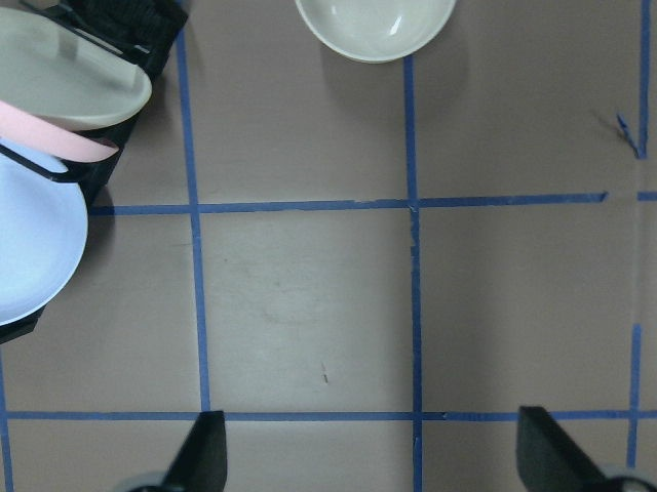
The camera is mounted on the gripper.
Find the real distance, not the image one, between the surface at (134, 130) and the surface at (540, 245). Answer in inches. 17.9 inches.
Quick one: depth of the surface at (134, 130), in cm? 51.4 centimetres.
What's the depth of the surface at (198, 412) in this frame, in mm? 546 millimetres.
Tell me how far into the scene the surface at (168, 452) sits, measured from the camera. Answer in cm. 55.2 centimetres.
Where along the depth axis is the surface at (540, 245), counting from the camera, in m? 0.514 metres.
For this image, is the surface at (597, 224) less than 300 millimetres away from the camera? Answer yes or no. No.
